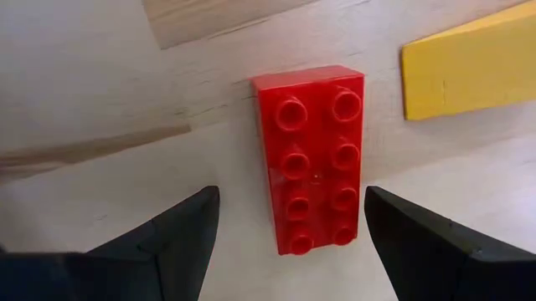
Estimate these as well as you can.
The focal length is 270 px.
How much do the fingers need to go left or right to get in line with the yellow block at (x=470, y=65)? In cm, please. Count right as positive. +5.9
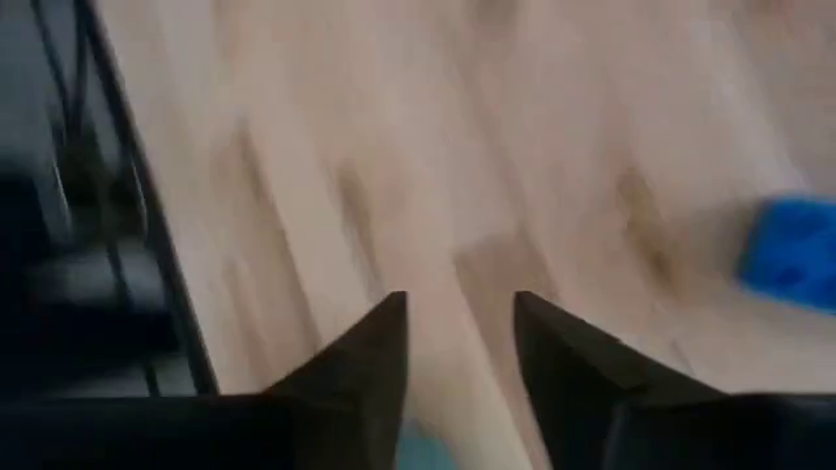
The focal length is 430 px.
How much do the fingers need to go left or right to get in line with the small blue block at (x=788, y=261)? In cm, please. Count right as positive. +11.5
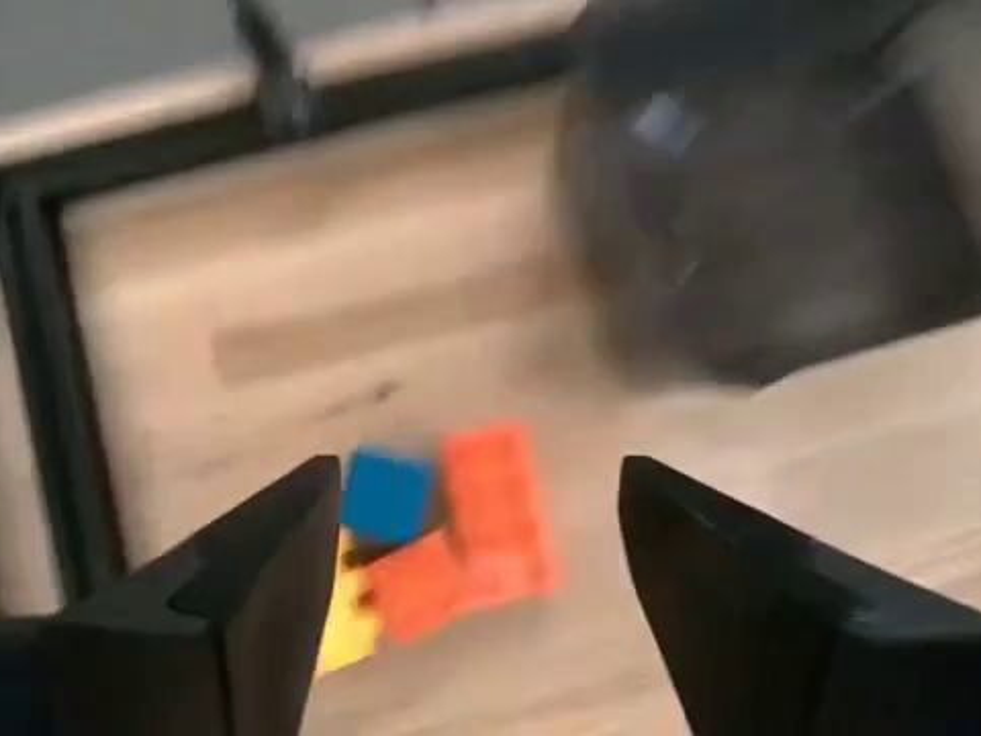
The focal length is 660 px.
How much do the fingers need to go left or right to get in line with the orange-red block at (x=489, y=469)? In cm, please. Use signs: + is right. +1.2
